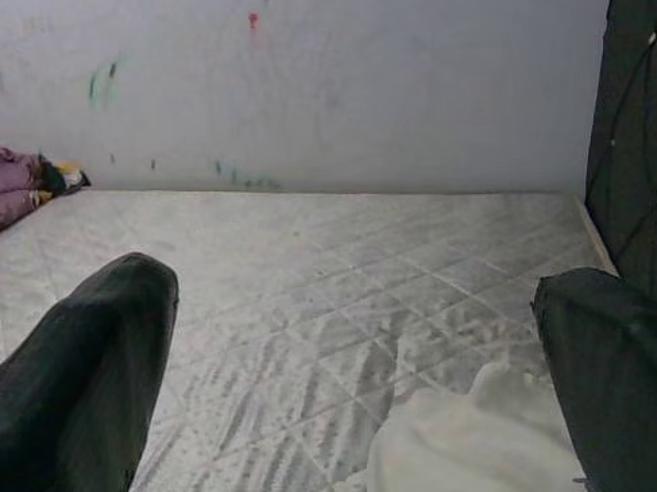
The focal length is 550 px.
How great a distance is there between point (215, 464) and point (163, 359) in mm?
566

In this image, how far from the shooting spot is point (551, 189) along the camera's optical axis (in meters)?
1.17

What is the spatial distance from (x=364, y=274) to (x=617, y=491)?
2.846ft

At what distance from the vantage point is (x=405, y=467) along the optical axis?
41.2 centimetres

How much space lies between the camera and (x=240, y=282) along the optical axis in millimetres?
956

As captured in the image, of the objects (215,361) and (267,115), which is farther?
(267,115)

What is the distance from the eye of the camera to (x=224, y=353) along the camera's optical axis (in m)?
0.78

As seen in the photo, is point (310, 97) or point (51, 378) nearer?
point (51, 378)

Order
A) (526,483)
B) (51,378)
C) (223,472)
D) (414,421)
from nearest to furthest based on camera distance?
(51,378) → (526,483) → (414,421) → (223,472)

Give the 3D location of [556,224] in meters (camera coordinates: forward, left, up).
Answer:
(1.045, -0.429, 0.040)

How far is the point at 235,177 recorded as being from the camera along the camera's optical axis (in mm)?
1366

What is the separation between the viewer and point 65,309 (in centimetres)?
7.1

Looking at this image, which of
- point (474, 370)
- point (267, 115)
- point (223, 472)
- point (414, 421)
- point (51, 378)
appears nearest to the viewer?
point (51, 378)

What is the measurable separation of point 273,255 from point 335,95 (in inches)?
16.05

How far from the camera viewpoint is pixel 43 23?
1323 millimetres

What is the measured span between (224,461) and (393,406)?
20.9cm

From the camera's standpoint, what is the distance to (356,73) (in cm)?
118.0

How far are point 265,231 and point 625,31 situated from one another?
72.1 cm

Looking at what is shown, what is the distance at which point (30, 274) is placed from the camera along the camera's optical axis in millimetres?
1055

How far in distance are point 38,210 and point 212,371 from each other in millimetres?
872

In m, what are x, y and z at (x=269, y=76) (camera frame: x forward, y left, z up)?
(1.232, 0.133, 0.380)

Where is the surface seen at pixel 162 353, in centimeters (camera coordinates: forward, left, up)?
(9.2, 2.8, -1.8)
